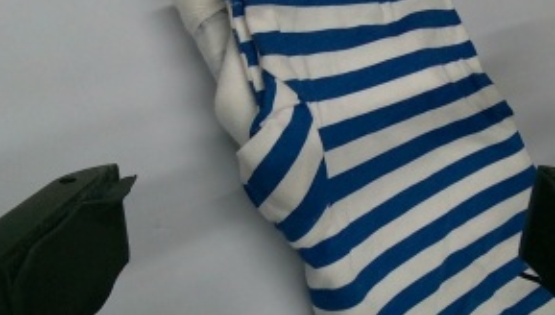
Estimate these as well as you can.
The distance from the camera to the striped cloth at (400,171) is 0.175 m.
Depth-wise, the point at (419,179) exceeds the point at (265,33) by 0.033 m.
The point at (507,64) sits 0.245 m from the camera.
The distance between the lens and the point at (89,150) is 0.150 m.
